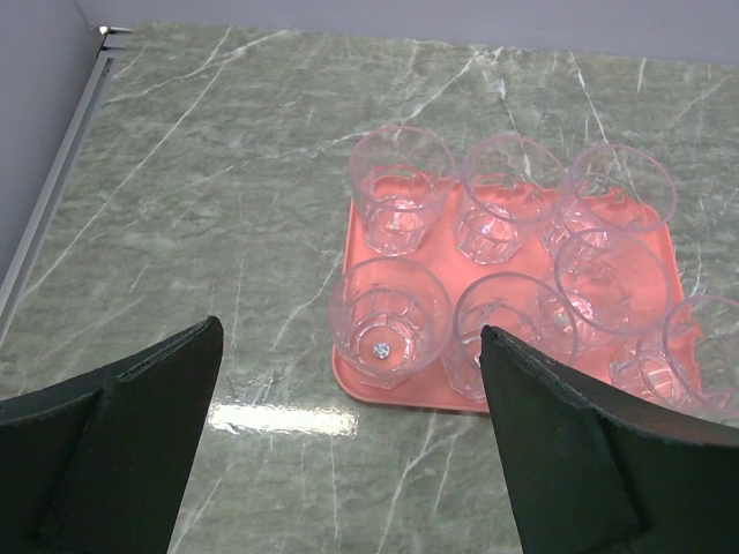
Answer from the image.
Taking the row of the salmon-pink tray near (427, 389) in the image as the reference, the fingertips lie above it.
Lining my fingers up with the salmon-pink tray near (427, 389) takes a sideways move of 5 cm to the right.
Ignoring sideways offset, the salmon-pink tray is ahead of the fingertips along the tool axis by 9 cm.
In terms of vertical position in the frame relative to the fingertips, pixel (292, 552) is further down.
